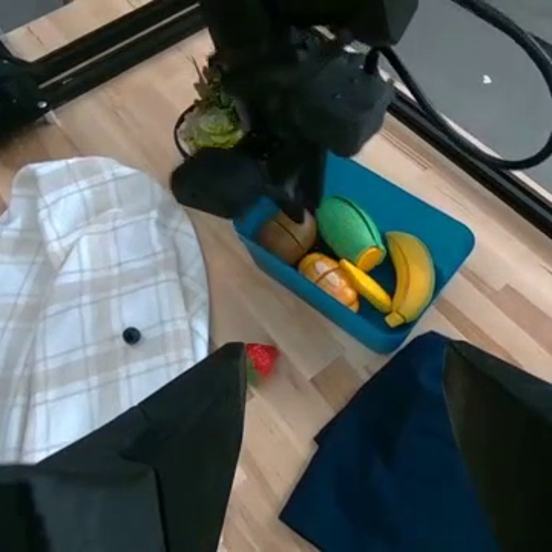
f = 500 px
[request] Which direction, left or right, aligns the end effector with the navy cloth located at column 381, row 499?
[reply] right
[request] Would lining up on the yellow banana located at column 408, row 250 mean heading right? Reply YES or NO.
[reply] YES
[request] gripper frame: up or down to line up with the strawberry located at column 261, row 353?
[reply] down
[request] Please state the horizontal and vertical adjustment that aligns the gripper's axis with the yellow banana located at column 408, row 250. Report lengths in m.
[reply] 0.084 right, then 0.083 down
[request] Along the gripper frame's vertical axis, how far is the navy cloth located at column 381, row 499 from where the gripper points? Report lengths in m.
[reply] 0.240 down
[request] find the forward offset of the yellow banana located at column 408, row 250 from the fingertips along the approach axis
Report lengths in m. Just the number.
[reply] 0.343
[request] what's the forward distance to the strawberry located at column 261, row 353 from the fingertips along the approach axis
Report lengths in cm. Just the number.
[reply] 28.0
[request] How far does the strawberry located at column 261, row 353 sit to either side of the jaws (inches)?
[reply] 1.9 left
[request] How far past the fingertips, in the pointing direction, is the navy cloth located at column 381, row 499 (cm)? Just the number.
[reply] 20.4
